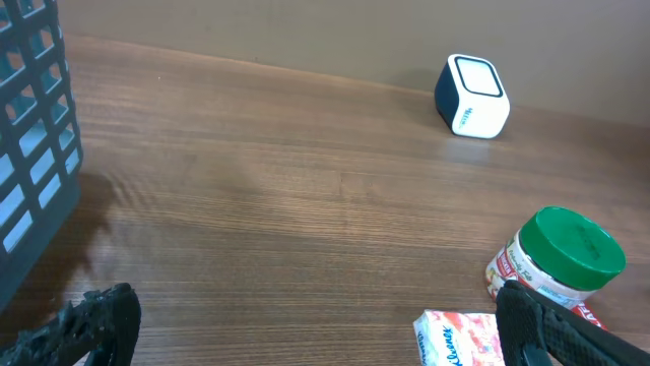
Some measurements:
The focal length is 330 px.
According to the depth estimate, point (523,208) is 40.9 centimeters from the camera.
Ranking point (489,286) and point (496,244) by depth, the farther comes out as point (496,244).
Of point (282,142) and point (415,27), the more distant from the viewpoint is point (415,27).
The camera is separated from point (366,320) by 25.9 centimeters.
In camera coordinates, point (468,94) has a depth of 49.6 centimeters.
